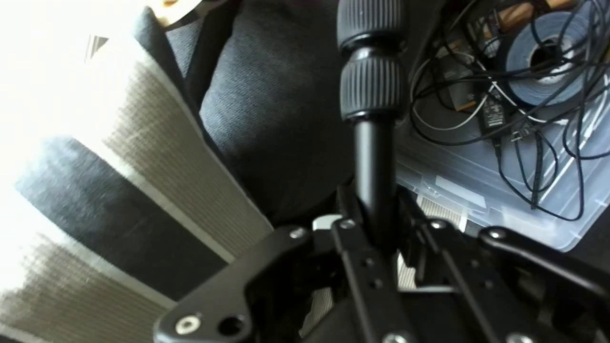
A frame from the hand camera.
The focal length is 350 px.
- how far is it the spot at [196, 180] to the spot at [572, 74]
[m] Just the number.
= 0.624
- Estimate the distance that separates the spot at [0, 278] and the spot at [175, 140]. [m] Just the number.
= 0.179
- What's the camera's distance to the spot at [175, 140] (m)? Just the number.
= 0.348
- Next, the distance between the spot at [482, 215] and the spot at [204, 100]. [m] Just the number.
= 0.522
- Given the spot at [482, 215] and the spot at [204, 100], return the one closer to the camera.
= spot at [204, 100]
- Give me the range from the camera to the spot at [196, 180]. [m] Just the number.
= 0.376
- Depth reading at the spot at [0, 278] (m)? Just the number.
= 0.287
